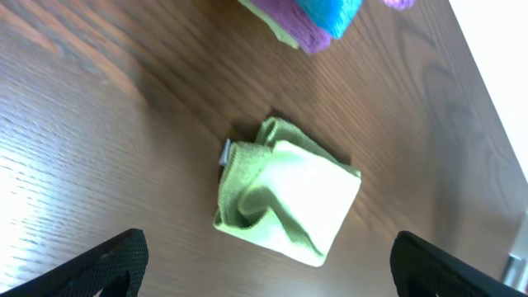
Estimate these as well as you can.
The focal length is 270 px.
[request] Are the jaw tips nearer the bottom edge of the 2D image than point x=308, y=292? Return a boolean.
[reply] false
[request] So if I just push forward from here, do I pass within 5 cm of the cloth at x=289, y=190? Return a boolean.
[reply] false
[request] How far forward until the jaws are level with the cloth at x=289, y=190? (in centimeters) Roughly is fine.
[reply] 14 cm
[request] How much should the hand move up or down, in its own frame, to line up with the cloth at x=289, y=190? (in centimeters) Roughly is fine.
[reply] down: 7 cm
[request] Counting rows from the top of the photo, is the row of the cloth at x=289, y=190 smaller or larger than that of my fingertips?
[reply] smaller
